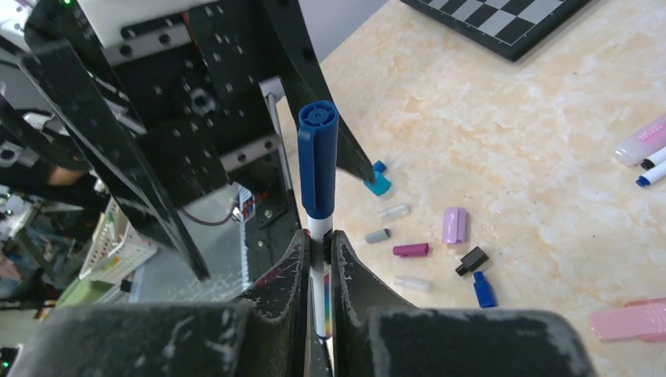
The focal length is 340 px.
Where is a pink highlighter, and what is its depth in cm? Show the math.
Pixel: (637, 321)
Endpoints: (627, 304), (627, 338)
Span in pixels = 338 − 304 = 34 px
True span ≈ 2.4 cm
Depth = focal length × true span ÷ span in pixels = 340 × 2.4 ÷ 34 = 24.0 cm
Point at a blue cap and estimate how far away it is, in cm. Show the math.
Pixel: (317, 114)
Endpoints: (298, 158), (335, 160)
Span in pixels = √((335 − 298)² + (160 − 158)²) = 37 px
True span ≈ 1.2 cm
Depth = focal length × true span ÷ span in pixels = 340 × 1.2 ÷ 37 = 11.0 cm
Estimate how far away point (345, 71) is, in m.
0.68
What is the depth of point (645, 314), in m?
0.24
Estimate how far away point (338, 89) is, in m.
0.66
